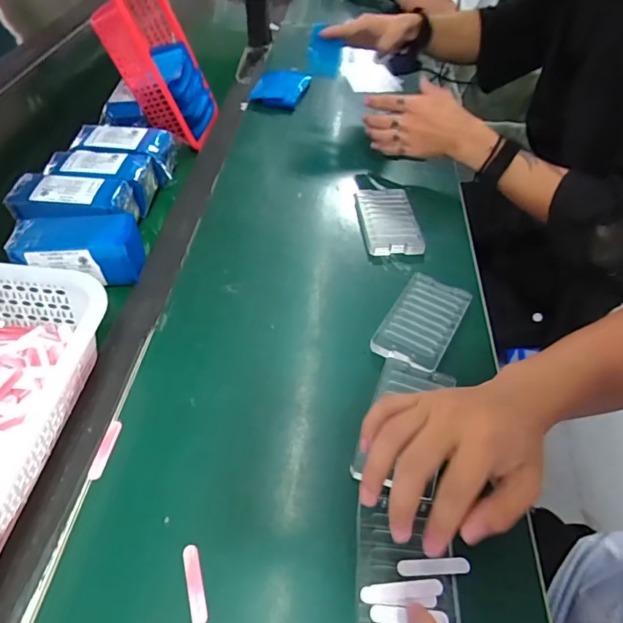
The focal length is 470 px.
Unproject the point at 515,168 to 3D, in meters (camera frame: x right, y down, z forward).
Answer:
(0.266, -0.186, 0.606)

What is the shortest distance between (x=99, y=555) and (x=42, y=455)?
0.089m

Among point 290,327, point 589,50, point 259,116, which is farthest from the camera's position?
point 259,116

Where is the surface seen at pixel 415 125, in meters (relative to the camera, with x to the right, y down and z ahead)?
(0.144, -0.258, 0.644)

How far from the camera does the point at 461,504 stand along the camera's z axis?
0.947ft

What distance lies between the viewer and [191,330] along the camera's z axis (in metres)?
0.482

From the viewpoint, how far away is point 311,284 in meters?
0.532

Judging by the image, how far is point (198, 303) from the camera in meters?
0.505

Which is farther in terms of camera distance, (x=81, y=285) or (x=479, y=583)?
(x=81, y=285)

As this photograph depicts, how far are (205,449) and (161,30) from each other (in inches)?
26.33

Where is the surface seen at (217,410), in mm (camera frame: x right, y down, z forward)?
(-85, 90, 422)

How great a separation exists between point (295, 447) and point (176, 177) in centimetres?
44.6

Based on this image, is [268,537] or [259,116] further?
[259,116]

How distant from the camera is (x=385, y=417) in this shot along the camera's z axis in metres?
0.325

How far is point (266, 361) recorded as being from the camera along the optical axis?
0.461 metres

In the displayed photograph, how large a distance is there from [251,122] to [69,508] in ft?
2.093

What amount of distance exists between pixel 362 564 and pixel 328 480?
6.8 centimetres

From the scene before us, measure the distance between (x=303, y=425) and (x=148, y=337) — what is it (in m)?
0.184

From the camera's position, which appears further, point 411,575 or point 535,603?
point 535,603

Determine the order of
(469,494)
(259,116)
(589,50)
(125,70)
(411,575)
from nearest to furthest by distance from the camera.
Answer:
(469,494) < (411,575) < (589,50) < (125,70) < (259,116)

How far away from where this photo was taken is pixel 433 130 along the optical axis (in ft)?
2.090

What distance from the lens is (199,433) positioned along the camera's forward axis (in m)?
0.404

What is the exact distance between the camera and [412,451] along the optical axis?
30.3cm
